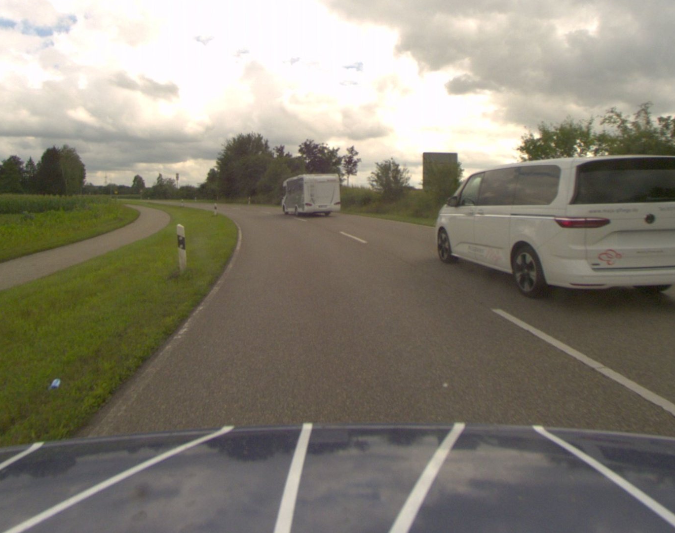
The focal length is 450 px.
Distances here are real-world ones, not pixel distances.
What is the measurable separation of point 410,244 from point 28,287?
9.76 m

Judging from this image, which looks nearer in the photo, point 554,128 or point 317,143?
point 554,128

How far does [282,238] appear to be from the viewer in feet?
54.4

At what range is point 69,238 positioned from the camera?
17.8 m

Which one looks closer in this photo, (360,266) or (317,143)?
(360,266)

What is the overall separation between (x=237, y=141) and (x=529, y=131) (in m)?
64.4

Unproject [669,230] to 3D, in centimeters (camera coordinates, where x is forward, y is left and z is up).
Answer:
(422, -295, 35)

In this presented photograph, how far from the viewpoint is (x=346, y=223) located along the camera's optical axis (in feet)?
76.1

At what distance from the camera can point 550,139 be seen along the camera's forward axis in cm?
1597

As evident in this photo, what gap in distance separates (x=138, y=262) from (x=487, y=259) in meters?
8.68

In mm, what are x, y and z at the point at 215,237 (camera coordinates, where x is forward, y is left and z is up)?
(17194, 4774, 1143)

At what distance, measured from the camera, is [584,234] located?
16.7 ft

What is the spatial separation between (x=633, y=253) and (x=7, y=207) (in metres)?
60.0

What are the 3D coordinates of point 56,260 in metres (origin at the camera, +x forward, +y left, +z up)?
(12.47, 8.08, 0.18)

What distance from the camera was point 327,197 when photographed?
26.6 metres

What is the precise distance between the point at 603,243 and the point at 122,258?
11.3 meters

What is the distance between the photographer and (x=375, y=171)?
3237cm

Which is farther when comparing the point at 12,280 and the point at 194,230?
the point at 194,230

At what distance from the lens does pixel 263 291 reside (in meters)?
7.90

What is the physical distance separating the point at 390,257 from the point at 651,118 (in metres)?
8.98

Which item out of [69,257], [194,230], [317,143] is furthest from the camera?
[317,143]

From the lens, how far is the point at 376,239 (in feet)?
49.9

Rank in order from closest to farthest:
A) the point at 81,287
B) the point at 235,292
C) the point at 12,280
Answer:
1. the point at 235,292
2. the point at 81,287
3. the point at 12,280
